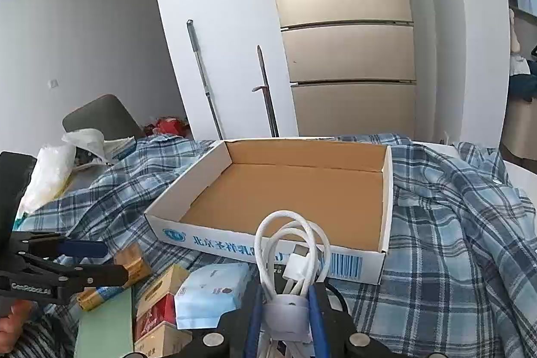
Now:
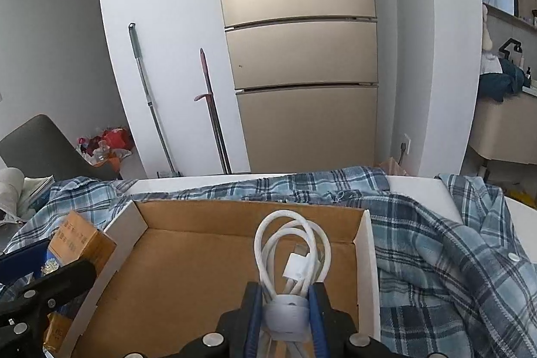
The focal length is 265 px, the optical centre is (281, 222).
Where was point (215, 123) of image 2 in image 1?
[270, 113]
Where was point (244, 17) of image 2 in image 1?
[297, 19]
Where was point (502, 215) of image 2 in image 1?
[495, 163]
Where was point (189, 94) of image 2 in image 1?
[246, 86]
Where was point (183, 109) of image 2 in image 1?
[239, 101]
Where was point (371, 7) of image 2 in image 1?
[408, 12]
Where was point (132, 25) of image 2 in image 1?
[190, 22]
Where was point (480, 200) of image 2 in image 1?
[480, 156]
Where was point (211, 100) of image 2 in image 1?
[267, 92]
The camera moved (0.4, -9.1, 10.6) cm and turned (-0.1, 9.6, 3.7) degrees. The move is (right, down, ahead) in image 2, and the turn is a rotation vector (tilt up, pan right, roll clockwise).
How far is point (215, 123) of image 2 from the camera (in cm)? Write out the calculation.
In image 1: (270, 113)
Lens distortion: too large to triangulate
Depth by eye ~ 115.1 cm
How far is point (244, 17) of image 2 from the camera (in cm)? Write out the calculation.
In image 1: (297, 19)
Lens distortion: too large to triangulate
Depth by eye ~ 69.3 cm
